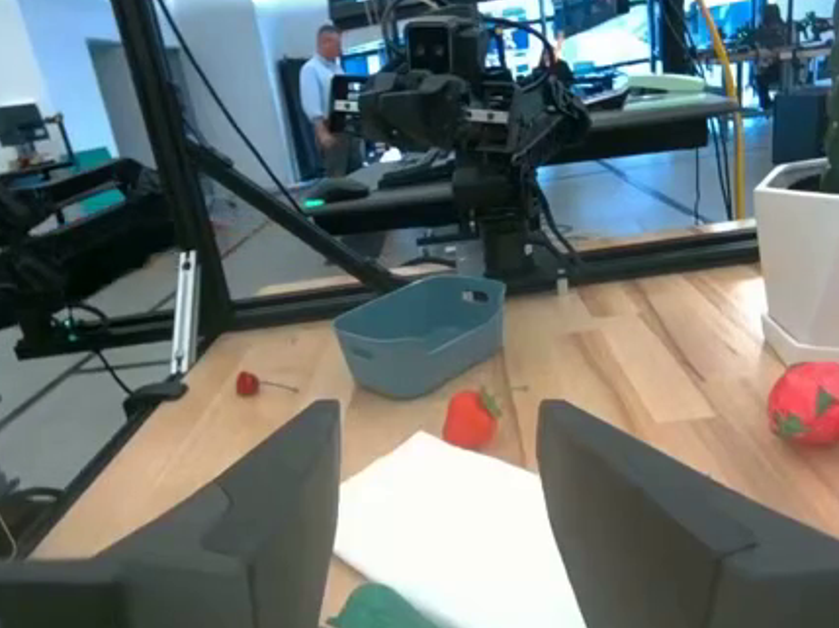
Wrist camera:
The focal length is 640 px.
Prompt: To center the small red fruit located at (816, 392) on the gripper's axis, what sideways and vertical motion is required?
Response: 24.0 cm right, 11.9 cm down

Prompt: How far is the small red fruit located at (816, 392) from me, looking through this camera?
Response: approx. 37.0 cm

